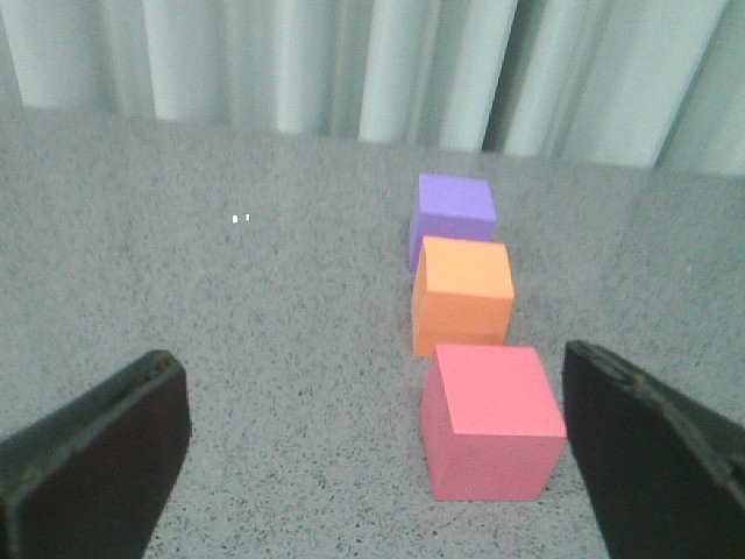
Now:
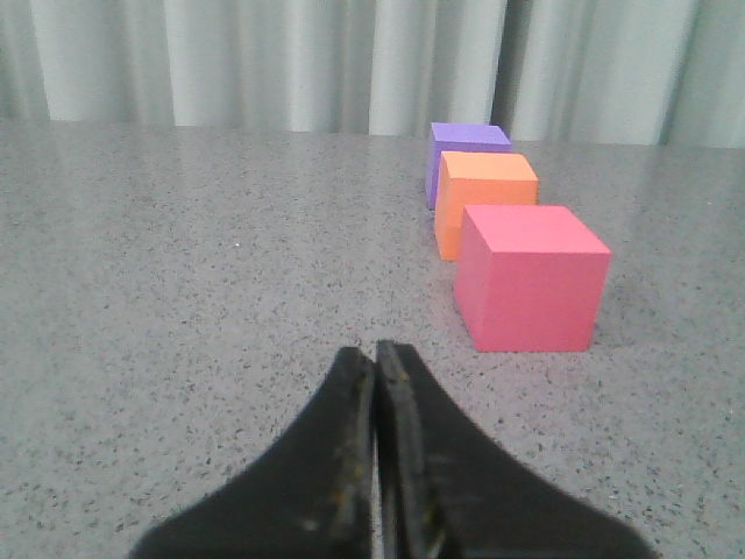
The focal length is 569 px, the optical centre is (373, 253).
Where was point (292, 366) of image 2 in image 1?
[256, 518]
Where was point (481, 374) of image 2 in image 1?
[434, 533]
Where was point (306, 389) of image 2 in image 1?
[268, 553]
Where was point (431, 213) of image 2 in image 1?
[410, 279]
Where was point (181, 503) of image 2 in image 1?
out of view
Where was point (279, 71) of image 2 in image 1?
[267, 68]
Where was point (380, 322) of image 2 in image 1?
[345, 452]
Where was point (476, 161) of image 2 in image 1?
[456, 260]
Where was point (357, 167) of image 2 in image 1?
[342, 196]
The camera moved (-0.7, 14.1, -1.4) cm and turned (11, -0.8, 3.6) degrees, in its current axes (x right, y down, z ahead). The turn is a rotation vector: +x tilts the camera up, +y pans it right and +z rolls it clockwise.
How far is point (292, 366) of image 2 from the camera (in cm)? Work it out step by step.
In image 1: (256, 518)
Lens distortion: small
Corrected for the turn = (256, 518) rotated by (-11, 0.8, -3.6) degrees = (273, 673)
Shift in y = 673 − 366 = 307 px
Pixels from centre = 673 − 253 = 420 px
Depth = (focal length × move down − pixels from centre × move ahead) ÷ shift = (569 × 14.1 − 420 × (-1.4)) ÷ 307 = (8022.9 − (-588)) ÷ 307 = 8610.9 ÷ 307 = 28.0 cm
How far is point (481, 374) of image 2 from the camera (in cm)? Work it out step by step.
In image 1: (434, 533)
Lens distortion: small
Corrected for the turn = (434, 533) rotated by (-11, 0.8, -3.6) degrees = (474, 680)
Shift in y = 680 − 374 = 306 px
Pixels from centre = 680 − 253 = 427 px
Depth = (focal length × move down − pixels from centre × move ahead) ÷ shift = (569 × 14.1 − 427 × (-1.4)) ÷ 306 = (8022.9 − (-597.8)) ÷ 306 = 8620.7 ÷ 306 = 28.2 cm
